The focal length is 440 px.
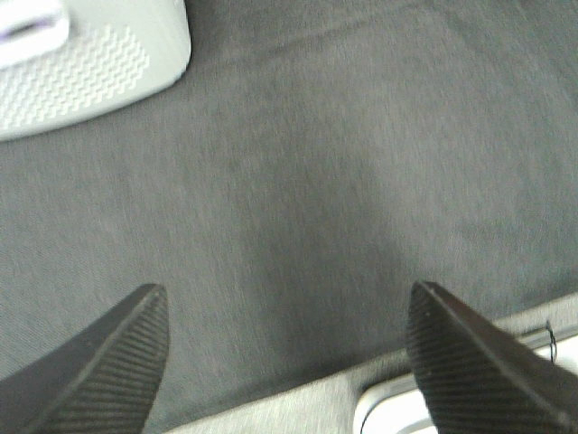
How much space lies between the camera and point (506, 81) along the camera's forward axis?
396 mm

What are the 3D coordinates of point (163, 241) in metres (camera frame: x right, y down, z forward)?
(-0.104, 0.037, 0.375)

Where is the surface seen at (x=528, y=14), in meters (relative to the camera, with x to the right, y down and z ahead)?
(0.221, -0.167, 0.411)

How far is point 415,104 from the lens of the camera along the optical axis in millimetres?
395

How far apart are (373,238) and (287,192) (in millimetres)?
81

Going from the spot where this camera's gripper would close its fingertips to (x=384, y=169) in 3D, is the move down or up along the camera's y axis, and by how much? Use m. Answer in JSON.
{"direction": "up", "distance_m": 0.055}

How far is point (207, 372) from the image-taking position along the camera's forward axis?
0.347 m

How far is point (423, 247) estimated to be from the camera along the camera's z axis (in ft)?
1.194

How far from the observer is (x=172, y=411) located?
34.3 centimetres

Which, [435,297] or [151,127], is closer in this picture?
[435,297]

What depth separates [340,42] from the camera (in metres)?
0.413

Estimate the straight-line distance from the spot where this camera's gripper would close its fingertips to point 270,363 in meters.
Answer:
0.246

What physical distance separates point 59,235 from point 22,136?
0.099 m

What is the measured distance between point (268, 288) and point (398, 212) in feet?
0.410

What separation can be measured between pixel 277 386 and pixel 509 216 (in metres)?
0.230

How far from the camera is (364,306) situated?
0.355m

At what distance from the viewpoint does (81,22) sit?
29.4 cm

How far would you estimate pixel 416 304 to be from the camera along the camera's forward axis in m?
0.113

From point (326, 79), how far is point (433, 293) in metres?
0.324

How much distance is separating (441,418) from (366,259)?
0.265 metres

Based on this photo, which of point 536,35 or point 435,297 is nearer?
point 435,297

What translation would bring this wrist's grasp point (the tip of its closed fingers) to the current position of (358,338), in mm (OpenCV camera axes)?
(55, 78, 228)

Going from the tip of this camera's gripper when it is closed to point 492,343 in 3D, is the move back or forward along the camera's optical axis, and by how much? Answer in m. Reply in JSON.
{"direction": "back", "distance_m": 0.035}

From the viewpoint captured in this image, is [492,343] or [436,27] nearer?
[492,343]

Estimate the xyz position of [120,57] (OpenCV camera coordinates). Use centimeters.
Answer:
(-12.7, -10.6, 34.2)
